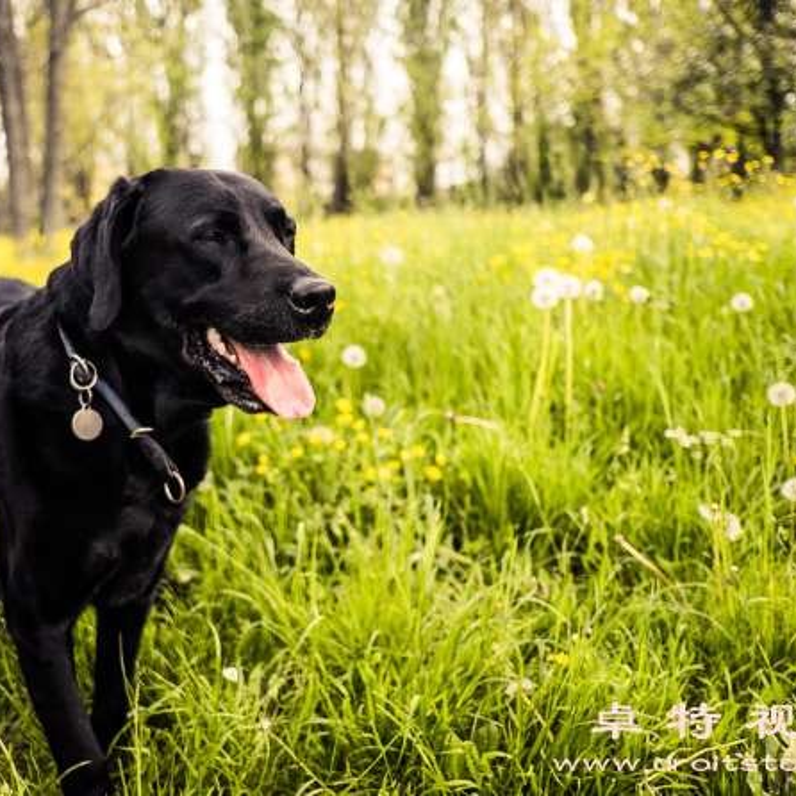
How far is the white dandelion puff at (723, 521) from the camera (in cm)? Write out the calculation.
Opposite edges: (700, 503), (739, 538)
Physical size ~ 15.3 cm
Size in the image = sqrt((739 - 700)**2 + (538 - 503)**2) = 52 px
Focal length ~ 640 px
Depth = focal length * physical size / size in the image = 640 * 15.3 / 52 = 188.3 cm
